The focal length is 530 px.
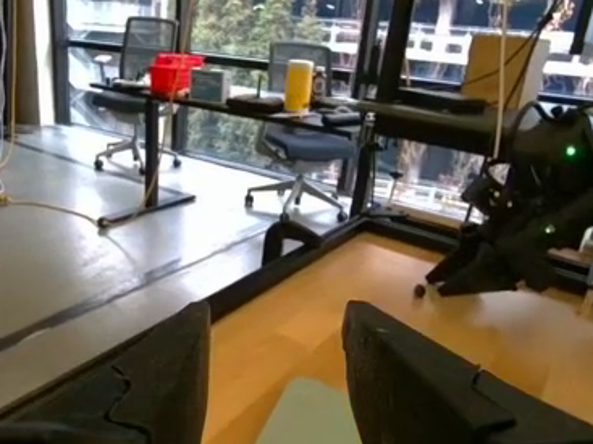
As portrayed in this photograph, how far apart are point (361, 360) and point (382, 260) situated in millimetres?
654

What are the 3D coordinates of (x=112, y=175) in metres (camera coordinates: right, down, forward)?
(-1.331, -0.339, 3.650)

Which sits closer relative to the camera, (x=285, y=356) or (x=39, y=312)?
(x=285, y=356)

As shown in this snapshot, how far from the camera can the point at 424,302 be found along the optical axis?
0.638 m

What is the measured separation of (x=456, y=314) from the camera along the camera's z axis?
2.041 ft

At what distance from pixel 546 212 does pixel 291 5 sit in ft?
10.756

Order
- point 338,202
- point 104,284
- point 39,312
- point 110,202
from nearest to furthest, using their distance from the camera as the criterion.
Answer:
point 39,312, point 104,284, point 110,202, point 338,202

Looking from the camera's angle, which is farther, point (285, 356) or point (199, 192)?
point (199, 192)

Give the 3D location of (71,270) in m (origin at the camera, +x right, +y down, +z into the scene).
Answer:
(-1.015, 0.218, 2.252)

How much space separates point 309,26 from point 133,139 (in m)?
1.499

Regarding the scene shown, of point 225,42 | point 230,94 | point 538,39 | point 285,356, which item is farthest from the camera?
point 225,42

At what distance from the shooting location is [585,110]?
2.021 feet

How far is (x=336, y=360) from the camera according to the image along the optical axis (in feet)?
1.631

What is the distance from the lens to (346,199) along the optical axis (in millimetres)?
3459

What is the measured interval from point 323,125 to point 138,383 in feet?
6.836

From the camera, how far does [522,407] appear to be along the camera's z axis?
0.220 feet

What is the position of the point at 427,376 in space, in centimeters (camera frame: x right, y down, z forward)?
(1.8, 2.1, 7.4)

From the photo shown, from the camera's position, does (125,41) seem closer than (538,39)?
No

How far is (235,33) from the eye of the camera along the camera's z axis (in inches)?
146.78

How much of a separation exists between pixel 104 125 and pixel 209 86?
7.961 feet

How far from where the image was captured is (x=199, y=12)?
149.39 inches

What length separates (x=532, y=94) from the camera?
4.037 ft

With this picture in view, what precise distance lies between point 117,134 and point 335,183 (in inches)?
80.79
